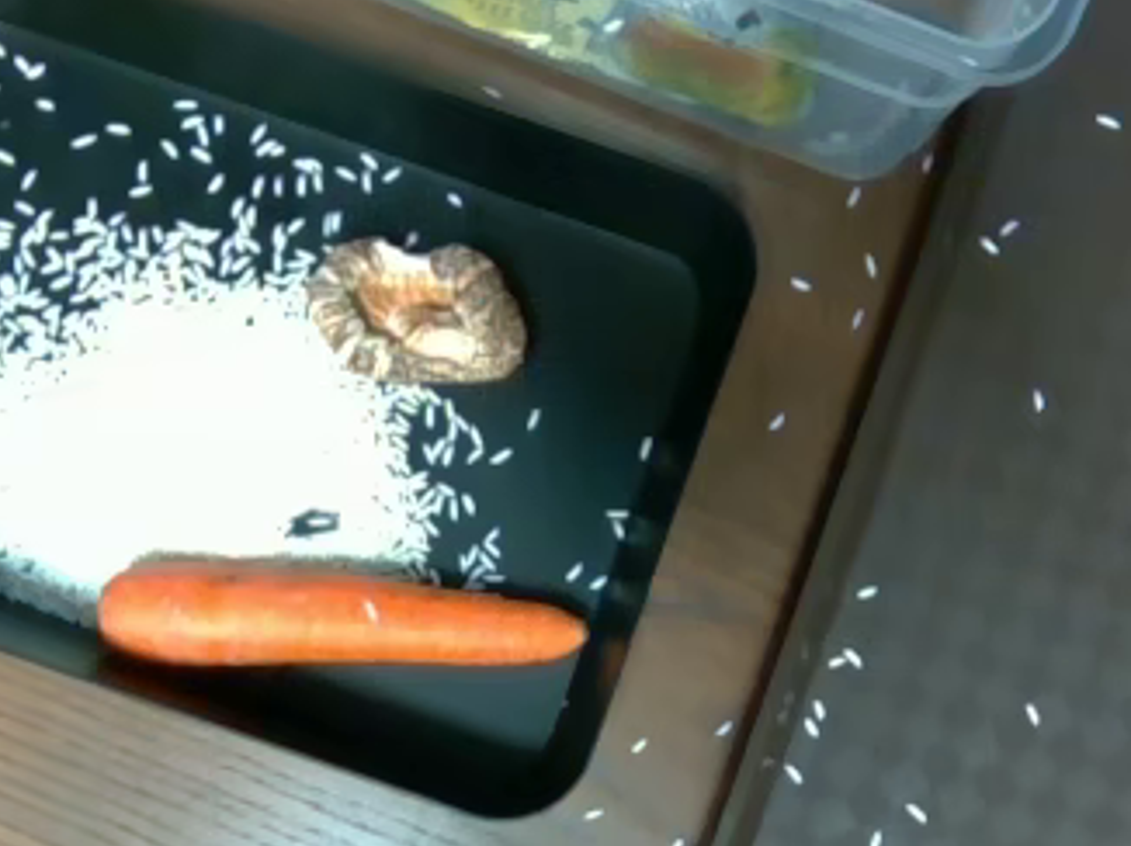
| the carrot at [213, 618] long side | 135 mm. |
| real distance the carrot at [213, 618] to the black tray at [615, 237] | 167 mm. |
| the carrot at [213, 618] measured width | 25 mm. |
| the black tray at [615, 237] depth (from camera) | 348 mm. |
